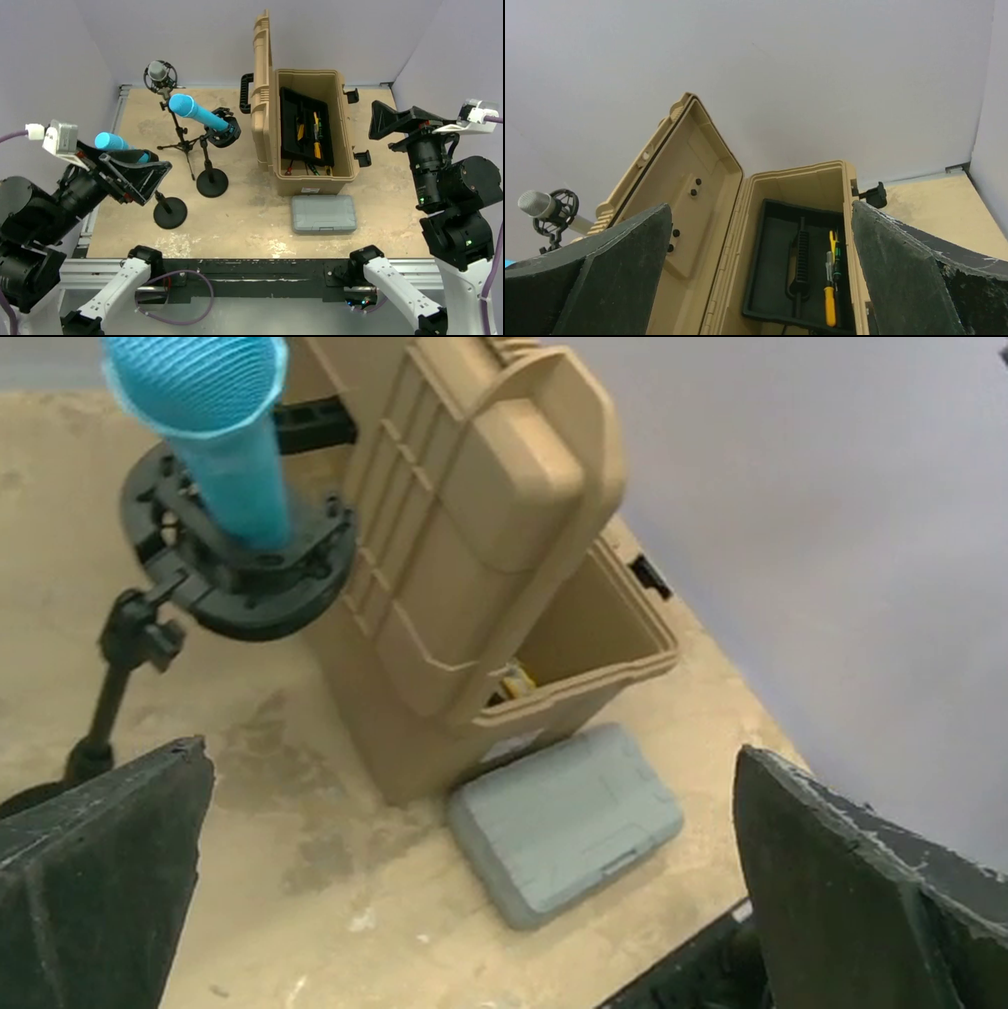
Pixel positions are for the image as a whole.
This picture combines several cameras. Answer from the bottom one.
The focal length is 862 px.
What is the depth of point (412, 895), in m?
0.65
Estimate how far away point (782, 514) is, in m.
0.95
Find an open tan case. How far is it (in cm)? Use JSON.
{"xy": [458, 470], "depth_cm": 40.4}
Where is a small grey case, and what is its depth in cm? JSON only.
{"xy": [568, 819], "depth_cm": 70.4}
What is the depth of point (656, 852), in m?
0.79
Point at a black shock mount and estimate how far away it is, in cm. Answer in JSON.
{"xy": [238, 550], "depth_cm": 36.4}
